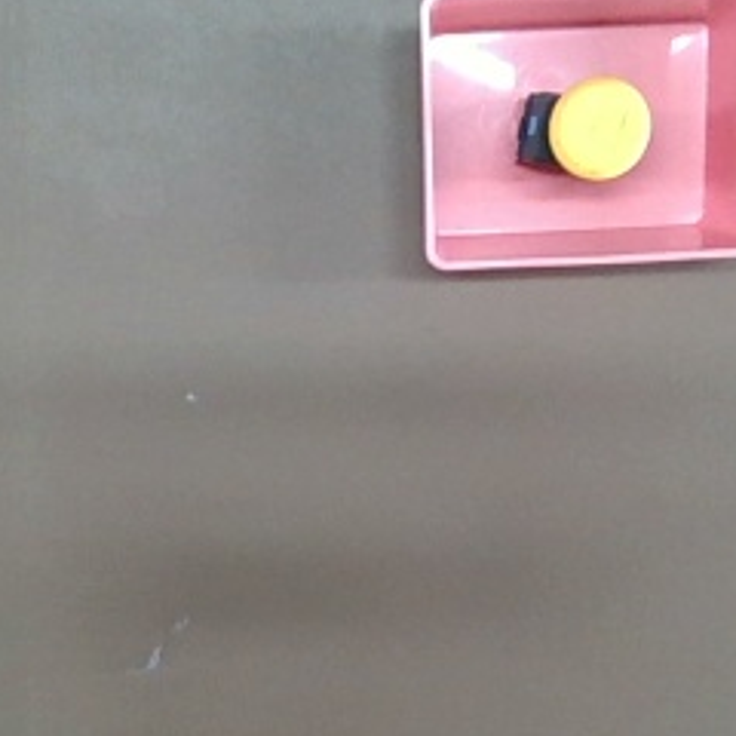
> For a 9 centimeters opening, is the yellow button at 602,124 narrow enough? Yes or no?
yes
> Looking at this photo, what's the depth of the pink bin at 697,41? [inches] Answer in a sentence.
The range from the camera to the pink bin at 697,41 is 20.6 inches.
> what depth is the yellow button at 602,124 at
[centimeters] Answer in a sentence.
The distance from the camera to the yellow button at 602,124 is 45.7 centimeters.
